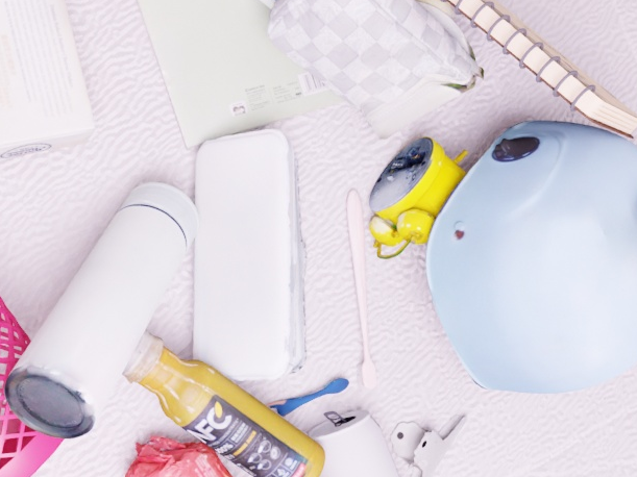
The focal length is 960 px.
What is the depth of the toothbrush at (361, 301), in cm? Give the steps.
Opposite edges: (352, 189), (370, 389)
Physical span parallel to the image plane ≈ 18.1 cm
Span in pixels = √((370 - 352)² + (389 - 189)²) = 201 px
Depth = focal length · physical span / span in pixels = 960 · 18.1 / 201 = 86.4 cm
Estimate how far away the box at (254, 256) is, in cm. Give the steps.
Opposite edges: (248, 132), (248, 381)
Physical span parallel to the image plane ≈ 21.6 cm
Span in pixels = 381 - 132 = 249 px
Depth = focal length · physical span / span in pixels = 960 · 21.6 / 249 = 83.3 cm
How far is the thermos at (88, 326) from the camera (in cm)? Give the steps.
Opposite edges: (177, 189), (33, 430)
Physical span parallel to the image plane ≈ 20.9 cm
Span in pixels = √((177 - 33)² + (430 - 189)²) = 281 px
Depth = focal length · physical span / span in pixels = 960 · 20.9 / 281 = 71.4 cm
